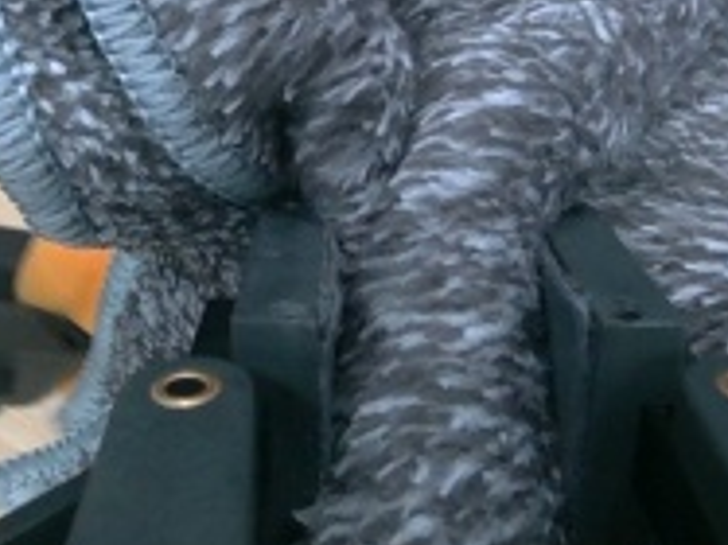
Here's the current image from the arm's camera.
What depth would a depth sensor at the camera report for the grey fuzzy cloth seen at 461,40?
The grey fuzzy cloth seen at 461,40 is at a depth of 9 centimeters.
please estimate depth for the point at 33,270
The distance between the camera and the point at 33,270 comes out to 15 centimeters.
Please give distance of the point at 585,453 from the grey fuzzy cloth seen at 461,40.
The grey fuzzy cloth seen at 461,40 lies at a distance from the point at 585,453 of about 4 centimeters.
